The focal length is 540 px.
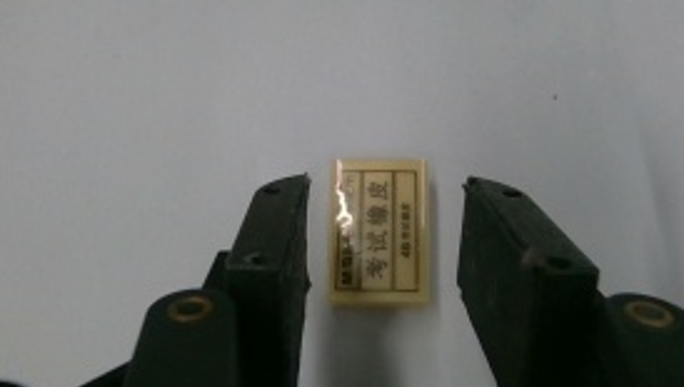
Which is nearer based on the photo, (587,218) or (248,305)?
(248,305)

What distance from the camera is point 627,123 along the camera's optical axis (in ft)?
0.454

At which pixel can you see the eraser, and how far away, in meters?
(378, 230), 0.121 meters

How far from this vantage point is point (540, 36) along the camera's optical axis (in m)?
0.147

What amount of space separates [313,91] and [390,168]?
3.6 cm

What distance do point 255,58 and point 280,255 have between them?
0.092 metres

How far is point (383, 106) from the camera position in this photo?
0.144m

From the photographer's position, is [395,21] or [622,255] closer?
[622,255]

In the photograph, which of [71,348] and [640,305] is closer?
[640,305]

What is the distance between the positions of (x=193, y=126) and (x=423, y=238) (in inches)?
2.75

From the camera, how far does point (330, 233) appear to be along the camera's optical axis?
122 mm

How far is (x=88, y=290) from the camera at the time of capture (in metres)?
0.135

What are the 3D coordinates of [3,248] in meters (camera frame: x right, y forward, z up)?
(-0.089, 0.140, -0.014)

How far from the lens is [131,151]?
14.6cm

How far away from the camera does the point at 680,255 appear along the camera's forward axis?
128mm

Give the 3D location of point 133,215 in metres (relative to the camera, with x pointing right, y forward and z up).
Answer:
(-0.054, 0.140, -0.006)

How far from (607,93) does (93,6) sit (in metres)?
0.149

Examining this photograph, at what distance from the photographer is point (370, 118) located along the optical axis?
5.65 inches
